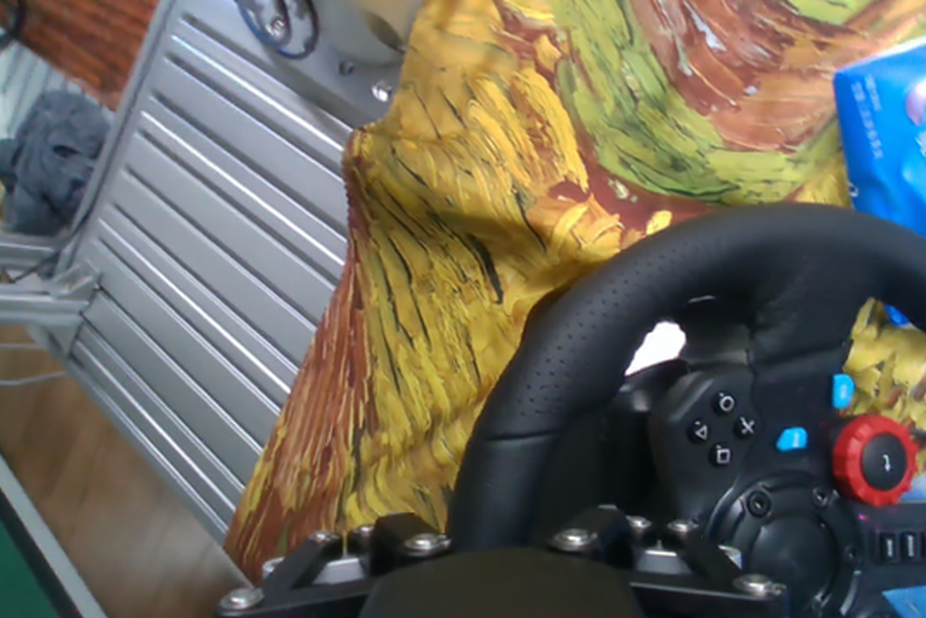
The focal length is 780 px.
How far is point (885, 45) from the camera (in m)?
0.455
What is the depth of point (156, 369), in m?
0.785
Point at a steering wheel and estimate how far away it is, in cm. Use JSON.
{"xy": [797, 260], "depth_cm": 30.0}
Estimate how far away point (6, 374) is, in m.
2.355
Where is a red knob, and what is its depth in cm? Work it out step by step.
Position in the image: (874, 447)
Opposite edges: (874, 416), (874, 504)
Span in pixels = 504 − 416 = 88 px
Real span ≈ 3.6 cm
Depth = focal length × real span ÷ span in pixels = 780 × 3.6 ÷ 88 = 31.9 cm
